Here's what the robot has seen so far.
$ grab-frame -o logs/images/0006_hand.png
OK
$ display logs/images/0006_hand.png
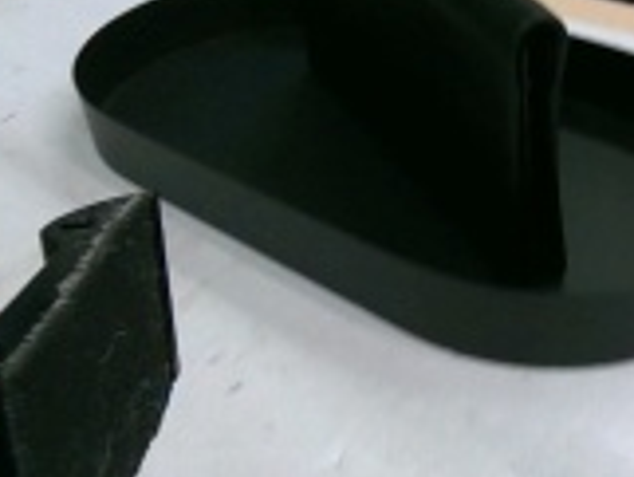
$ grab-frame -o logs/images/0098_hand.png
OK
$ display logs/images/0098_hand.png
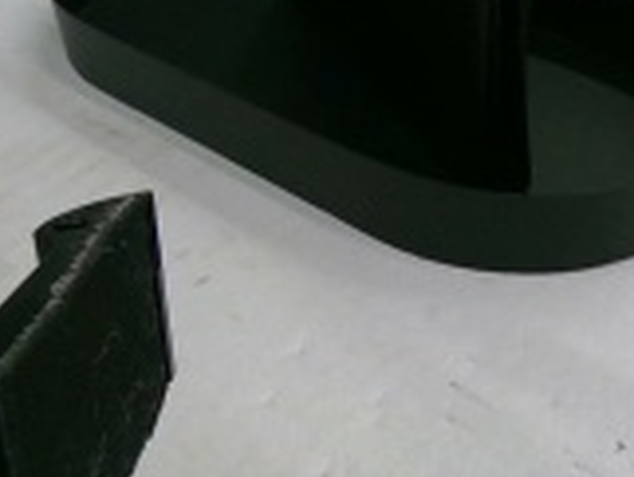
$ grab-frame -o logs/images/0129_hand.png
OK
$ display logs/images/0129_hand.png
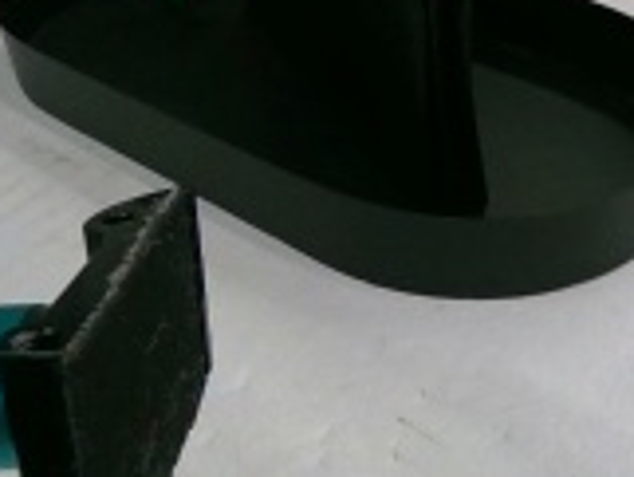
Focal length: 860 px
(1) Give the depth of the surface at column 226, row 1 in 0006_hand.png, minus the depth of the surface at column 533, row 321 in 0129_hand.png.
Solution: 7.8 inches
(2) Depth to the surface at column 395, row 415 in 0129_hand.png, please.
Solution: around 8.5 inches
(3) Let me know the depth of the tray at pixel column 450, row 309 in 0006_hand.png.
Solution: around 9.7 inches
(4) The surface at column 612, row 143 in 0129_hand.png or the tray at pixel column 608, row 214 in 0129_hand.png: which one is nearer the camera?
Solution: the tray at pixel column 608, row 214 in 0129_hand.png
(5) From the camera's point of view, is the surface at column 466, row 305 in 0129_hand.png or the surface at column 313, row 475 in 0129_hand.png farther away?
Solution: the surface at column 466, row 305 in 0129_hand.png
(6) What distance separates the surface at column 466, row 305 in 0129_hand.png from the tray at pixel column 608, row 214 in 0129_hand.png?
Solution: around 1.9 inches
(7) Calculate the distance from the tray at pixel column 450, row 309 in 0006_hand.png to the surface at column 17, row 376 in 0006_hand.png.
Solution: around 7.2 inches
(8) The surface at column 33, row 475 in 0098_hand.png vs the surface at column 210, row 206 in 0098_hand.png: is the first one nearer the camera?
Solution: yes
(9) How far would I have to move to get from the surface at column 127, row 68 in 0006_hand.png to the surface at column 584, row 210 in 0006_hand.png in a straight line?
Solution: around 8.9 inches
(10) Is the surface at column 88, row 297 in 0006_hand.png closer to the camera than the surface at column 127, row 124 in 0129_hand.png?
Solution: yes
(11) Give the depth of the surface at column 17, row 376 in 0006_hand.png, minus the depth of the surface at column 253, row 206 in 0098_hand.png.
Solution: -8.4 inches
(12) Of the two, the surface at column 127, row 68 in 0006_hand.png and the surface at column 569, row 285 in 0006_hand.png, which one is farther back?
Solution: the surface at column 127, row 68 in 0006_hand.png
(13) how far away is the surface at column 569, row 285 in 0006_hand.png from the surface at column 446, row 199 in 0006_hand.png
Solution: around 2.2 inches
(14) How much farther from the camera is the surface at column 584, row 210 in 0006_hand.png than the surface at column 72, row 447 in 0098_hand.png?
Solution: 8.7 inches
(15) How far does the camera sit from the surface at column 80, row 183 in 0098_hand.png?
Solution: around 12.0 inches
